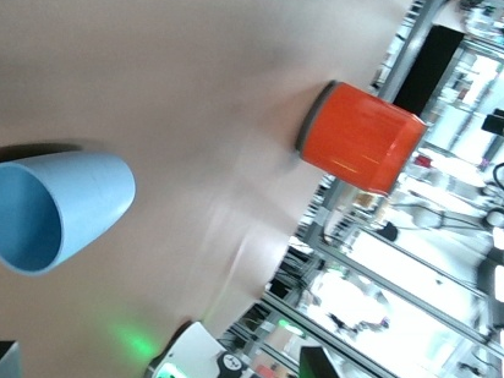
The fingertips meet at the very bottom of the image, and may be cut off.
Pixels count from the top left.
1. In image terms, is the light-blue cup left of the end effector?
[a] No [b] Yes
[b]
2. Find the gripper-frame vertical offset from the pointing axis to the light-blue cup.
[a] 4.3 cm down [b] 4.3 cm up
[b]
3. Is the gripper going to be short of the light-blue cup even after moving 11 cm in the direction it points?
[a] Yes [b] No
[a]
